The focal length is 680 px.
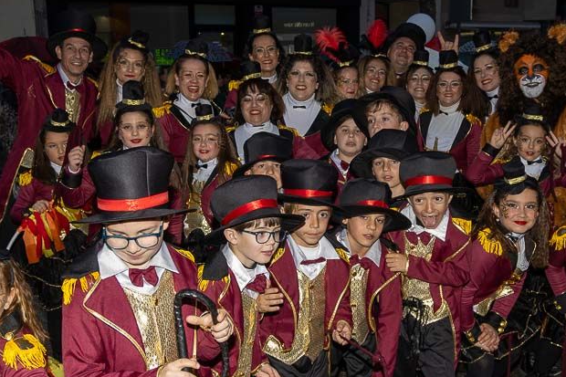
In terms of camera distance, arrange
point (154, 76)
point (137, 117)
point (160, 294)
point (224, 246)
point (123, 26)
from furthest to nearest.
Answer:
point (123, 26) → point (154, 76) → point (137, 117) → point (224, 246) → point (160, 294)

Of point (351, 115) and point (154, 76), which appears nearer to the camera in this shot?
point (351, 115)

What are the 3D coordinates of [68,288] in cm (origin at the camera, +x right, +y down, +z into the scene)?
(-86, 40, 274)

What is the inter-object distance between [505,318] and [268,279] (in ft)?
5.37

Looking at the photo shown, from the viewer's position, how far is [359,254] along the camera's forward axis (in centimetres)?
369

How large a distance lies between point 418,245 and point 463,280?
0.32 m

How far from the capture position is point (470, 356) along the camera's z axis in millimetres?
4028

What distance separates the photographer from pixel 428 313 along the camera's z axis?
151 inches

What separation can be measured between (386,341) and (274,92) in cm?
265

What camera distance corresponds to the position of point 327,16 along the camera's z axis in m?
19.2

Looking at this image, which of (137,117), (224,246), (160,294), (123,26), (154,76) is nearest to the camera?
(160,294)

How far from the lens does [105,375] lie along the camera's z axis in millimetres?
2615

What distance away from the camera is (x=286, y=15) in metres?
18.3

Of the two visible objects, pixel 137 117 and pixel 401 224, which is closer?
pixel 401 224

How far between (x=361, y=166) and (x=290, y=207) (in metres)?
0.82

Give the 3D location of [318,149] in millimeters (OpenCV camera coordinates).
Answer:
(297, -330, 5765)

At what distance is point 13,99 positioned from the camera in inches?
433

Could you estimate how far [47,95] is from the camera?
5671 millimetres

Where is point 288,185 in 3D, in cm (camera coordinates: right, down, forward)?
(3, -1, 353)

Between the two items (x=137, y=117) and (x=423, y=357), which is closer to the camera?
(x=423, y=357)

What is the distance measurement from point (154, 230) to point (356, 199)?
1250mm

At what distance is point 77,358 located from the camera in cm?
267

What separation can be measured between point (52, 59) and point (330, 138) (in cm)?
286
